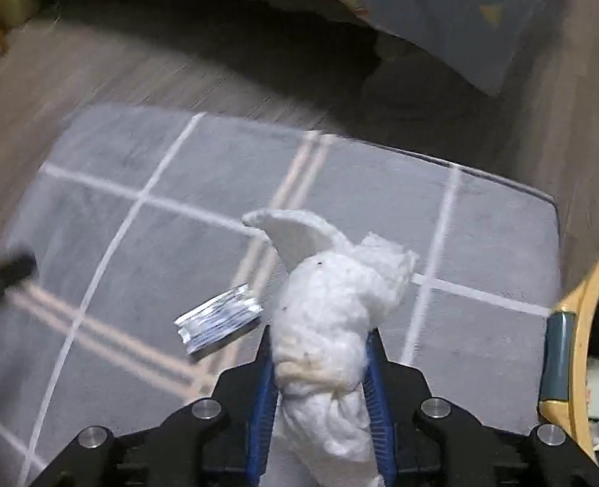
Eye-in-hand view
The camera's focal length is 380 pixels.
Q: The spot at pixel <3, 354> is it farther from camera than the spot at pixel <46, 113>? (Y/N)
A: N.
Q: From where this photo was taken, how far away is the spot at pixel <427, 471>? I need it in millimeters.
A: Approx. 60 mm.
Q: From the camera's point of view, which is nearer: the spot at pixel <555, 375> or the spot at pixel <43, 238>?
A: The spot at pixel <555, 375>.
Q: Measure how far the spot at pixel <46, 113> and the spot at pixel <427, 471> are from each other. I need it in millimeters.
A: Approx. 990 mm.
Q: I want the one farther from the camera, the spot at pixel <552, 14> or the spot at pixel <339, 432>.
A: The spot at pixel <552, 14>.
